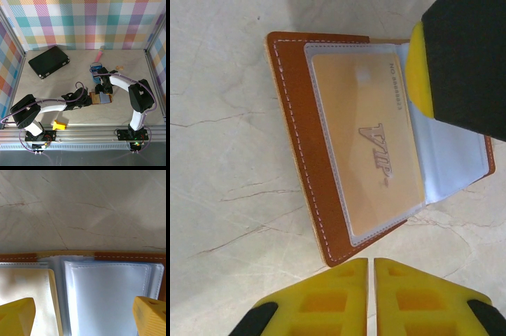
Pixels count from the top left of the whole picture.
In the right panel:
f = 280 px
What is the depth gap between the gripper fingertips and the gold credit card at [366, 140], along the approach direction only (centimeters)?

6 centimeters

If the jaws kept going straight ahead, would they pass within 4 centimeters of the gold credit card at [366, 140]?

yes

